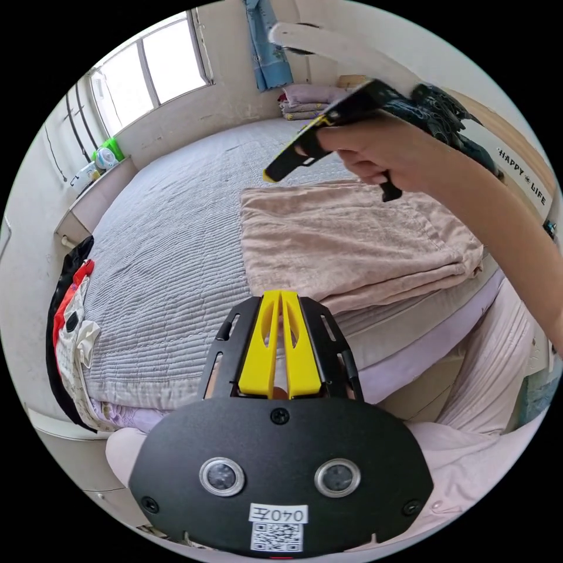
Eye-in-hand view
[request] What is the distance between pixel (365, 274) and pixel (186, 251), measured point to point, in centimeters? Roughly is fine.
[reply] 37 cm
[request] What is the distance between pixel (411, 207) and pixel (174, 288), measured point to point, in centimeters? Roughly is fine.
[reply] 58 cm
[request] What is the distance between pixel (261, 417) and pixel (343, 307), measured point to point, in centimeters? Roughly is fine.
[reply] 20 cm
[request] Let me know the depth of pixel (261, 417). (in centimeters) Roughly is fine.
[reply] 5 cm
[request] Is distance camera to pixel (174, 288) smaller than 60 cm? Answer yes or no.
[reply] yes
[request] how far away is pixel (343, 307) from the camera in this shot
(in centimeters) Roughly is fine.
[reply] 22 cm
